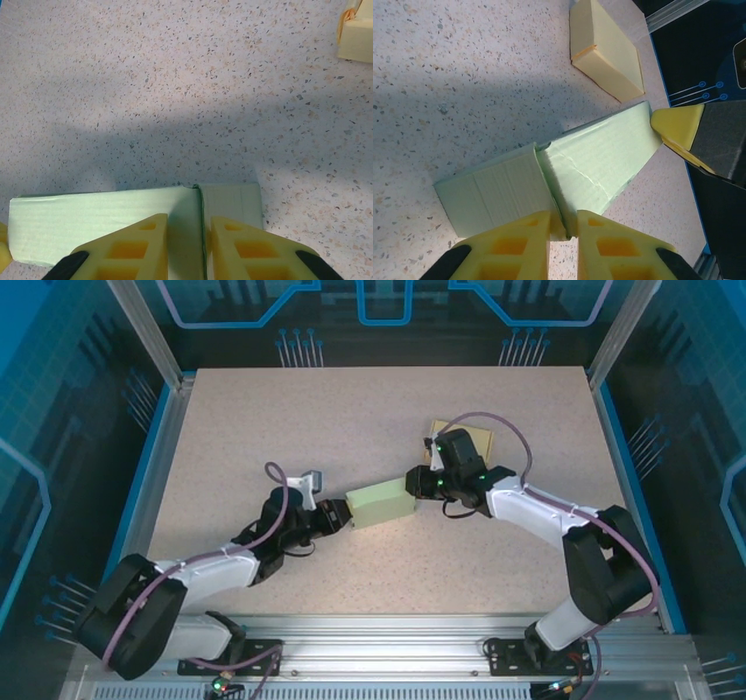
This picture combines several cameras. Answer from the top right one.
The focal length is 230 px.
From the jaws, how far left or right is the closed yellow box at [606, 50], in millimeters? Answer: Right 60 millimeters.
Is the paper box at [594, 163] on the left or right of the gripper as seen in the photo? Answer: Right.
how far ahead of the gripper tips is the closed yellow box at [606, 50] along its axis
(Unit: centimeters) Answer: Roughly 27.4 centimeters.
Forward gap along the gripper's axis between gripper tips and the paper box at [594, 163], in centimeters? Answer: Roughly 2.5 centimeters.
